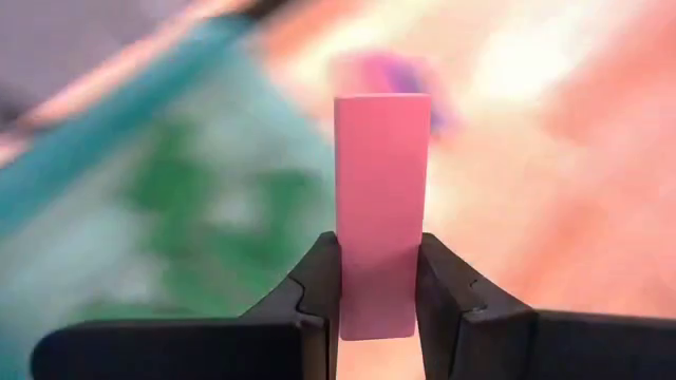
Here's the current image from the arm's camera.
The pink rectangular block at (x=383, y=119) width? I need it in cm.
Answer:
2.3 centimetres
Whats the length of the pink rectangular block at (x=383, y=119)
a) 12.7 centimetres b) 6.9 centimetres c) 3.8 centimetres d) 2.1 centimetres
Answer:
b
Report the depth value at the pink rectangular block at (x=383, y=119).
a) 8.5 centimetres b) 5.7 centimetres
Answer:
a
